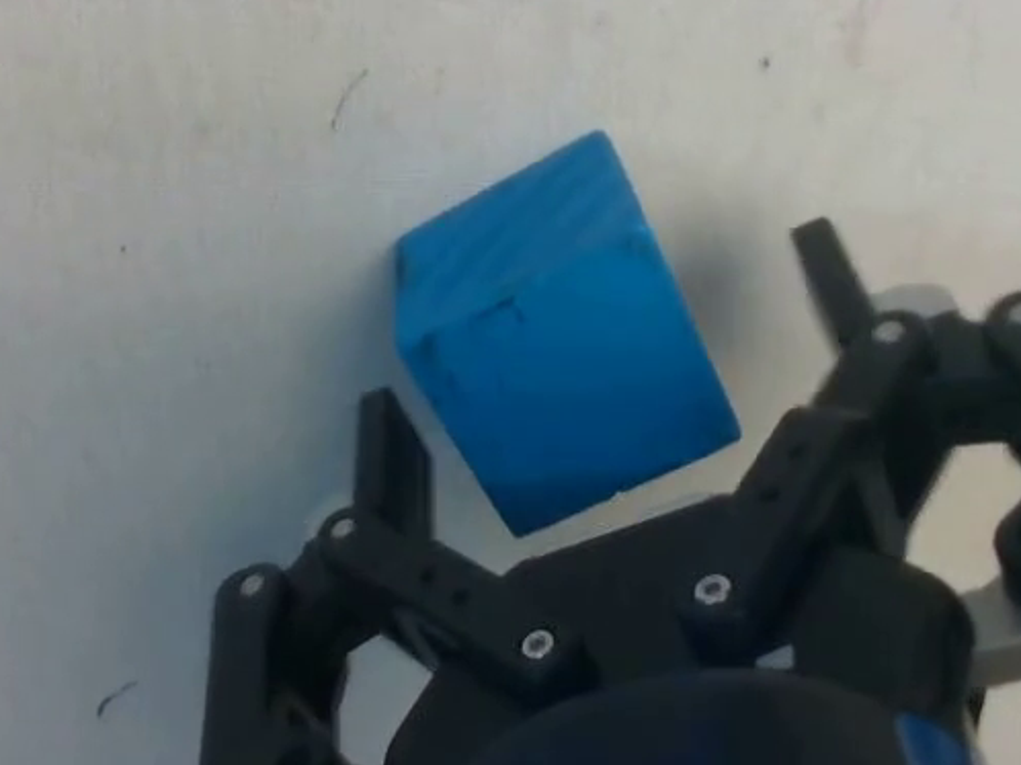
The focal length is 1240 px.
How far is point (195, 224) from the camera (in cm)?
26.1
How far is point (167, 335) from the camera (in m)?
0.275
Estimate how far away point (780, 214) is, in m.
0.264
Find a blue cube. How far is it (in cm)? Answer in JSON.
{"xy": [552, 347], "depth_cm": 21.8}
